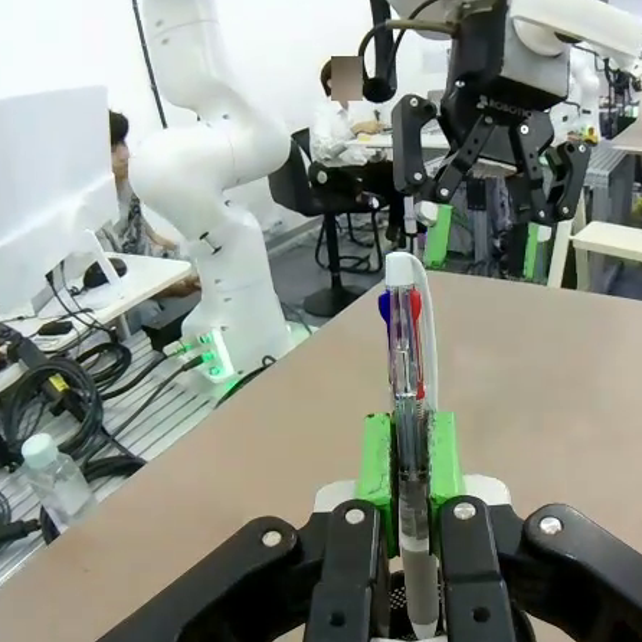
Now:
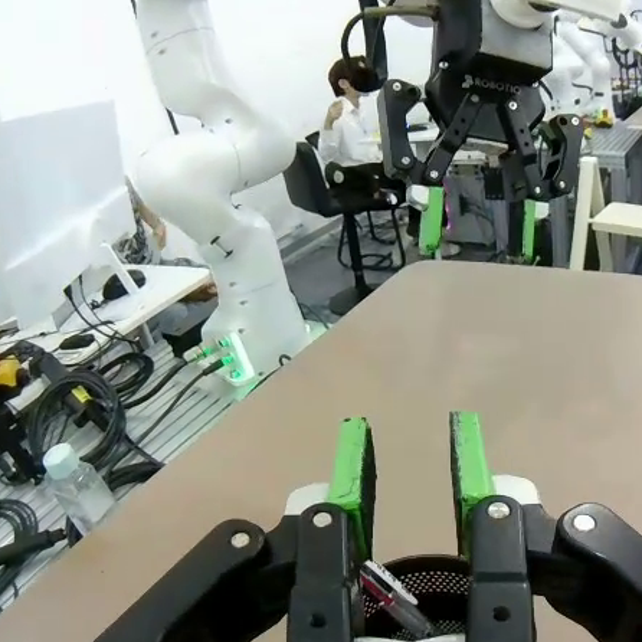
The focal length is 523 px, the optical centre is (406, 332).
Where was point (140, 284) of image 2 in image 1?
[121, 273]
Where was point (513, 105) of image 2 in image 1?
[524, 129]
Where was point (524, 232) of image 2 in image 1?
[526, 253]
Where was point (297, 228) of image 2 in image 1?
[276, 225]
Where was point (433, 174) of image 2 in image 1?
[444, 192]
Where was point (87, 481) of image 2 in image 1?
[64, 472]
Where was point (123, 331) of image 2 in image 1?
[102, 321]
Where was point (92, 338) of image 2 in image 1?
[71, 326]
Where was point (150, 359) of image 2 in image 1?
[128, 350]
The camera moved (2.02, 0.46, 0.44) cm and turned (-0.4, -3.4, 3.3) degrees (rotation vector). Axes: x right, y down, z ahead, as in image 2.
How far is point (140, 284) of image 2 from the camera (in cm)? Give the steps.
Same point in image 1: (121, 273)
Lens distortion: too large to triangulate
Depth by eye ≈ 104.3 cm
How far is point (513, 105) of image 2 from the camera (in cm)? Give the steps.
Same point in image 1: (524, 129)
Lens distortion: too large to triangulate
Depth by eye ≈ 30.4 cm
